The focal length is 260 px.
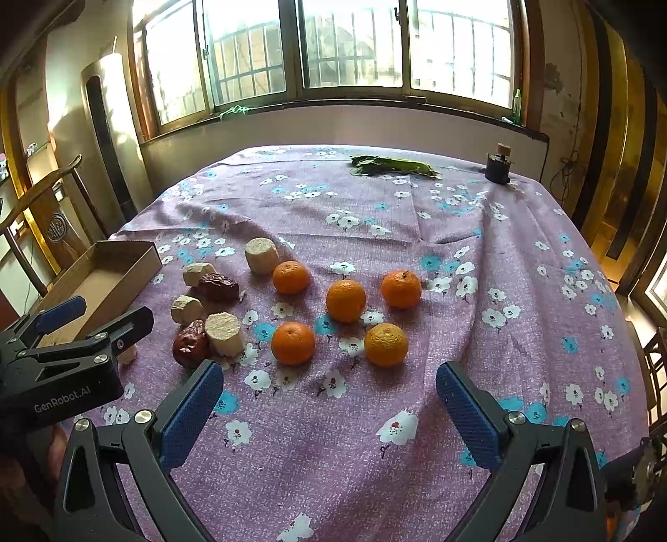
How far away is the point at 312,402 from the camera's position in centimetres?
17.0

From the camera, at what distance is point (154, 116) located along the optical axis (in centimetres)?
137.7

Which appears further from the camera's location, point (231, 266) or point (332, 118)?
point (332, 118)

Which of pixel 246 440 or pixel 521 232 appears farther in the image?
pixel 521 232

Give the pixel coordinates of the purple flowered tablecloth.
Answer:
(480, 317)

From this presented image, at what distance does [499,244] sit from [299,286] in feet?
0.89

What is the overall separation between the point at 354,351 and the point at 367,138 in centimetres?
125.1

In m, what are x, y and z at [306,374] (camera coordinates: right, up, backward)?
(-0.018, -0.066, -0.187)

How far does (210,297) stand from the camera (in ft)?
0.80

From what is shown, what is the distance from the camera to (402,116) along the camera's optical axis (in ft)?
3.29

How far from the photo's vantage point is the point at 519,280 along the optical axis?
22.8 cm

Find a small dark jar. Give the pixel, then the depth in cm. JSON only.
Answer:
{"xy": [498, 169], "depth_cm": 43.7}

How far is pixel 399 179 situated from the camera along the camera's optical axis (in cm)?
45.0

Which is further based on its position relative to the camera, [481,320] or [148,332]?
[481,320]

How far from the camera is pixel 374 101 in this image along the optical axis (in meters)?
0.99

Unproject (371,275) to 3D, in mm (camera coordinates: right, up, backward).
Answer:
(42, 12, -255)

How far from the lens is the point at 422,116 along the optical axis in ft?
3.17

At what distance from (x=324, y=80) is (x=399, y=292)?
4.956ft

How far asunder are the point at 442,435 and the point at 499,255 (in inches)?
9.43
